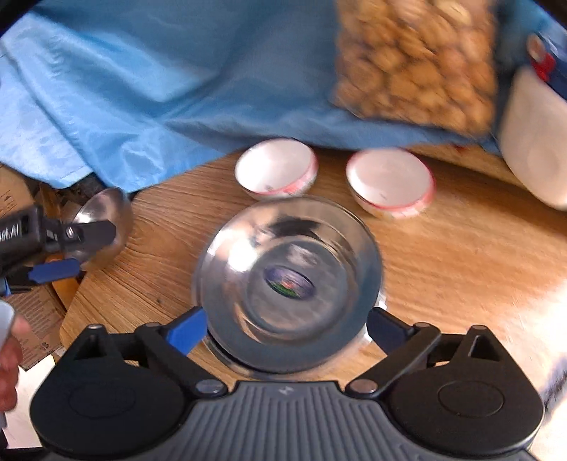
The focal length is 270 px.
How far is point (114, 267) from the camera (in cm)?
29.6
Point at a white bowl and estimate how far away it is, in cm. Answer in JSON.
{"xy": [276, 168], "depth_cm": 28.8}
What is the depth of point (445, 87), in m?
0.154
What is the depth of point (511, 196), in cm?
22.4
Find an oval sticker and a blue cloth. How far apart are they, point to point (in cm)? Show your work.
Oval sticker: pixel (284, 281), depth ≈ 23.1 cm
Blue cloth: pixel (134, 93), depth ≈ 26.7 cm
Gap in the image plane ≈ 30.5 cm
Depth gap = 26.7 − 23.1 = 3.6 cm
Straight-line distance = √(gap in the image plane² + depth gap²) = √(30.5² + 3.6²) = 30.7 cm
